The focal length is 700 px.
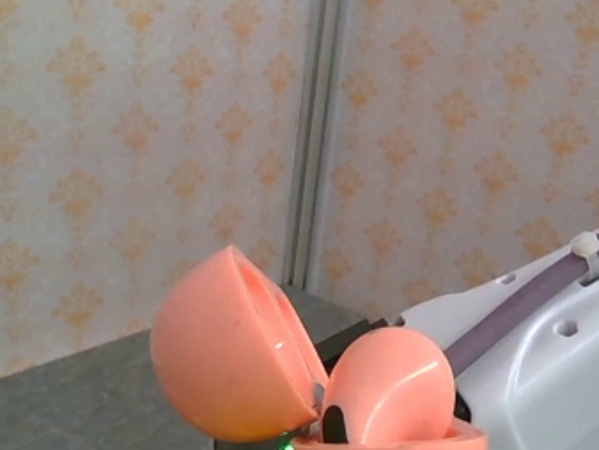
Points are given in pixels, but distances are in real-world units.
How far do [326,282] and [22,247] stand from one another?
439mm

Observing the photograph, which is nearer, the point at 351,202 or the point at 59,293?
the point at 59,293

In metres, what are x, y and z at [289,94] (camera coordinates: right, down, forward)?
(-0.010, -0.169, 0.941)

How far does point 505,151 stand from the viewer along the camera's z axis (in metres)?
0.810

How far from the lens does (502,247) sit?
0.830 meters

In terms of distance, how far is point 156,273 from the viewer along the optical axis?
0.847 m

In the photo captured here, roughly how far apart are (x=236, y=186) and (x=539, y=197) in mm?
376

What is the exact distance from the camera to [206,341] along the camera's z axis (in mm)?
71

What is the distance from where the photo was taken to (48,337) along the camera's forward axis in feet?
2.471

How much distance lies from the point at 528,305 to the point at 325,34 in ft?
2.602

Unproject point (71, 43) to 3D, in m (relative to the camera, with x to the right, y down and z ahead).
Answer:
(-0.209, -0.167, 0.695)

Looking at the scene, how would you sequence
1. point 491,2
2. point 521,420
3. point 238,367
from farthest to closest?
point 491,2 → point 521,420 → point 238,367

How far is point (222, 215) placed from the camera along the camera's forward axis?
0.903m

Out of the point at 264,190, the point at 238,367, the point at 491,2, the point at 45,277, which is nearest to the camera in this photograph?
the point at 238,367

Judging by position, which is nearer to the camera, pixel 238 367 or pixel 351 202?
pixel 238 367

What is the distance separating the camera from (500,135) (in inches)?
32.01

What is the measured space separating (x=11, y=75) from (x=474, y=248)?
0.532 metres

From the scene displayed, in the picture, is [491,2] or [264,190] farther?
[264,190]

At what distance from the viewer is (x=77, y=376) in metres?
0.705

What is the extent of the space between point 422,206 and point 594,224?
0.734ft

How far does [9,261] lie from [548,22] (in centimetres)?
60.9

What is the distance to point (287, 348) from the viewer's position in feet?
0.240

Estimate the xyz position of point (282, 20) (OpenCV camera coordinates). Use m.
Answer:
(-0.018, -0.251, 0.893)
